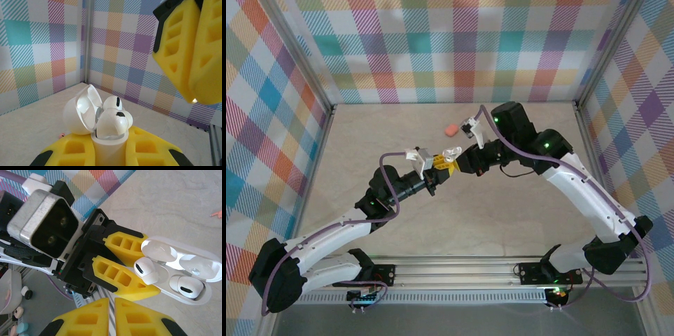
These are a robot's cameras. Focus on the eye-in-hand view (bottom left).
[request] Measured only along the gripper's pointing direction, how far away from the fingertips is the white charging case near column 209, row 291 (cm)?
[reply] 0.8 cm
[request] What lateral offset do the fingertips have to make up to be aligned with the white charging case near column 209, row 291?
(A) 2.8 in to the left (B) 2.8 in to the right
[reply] B
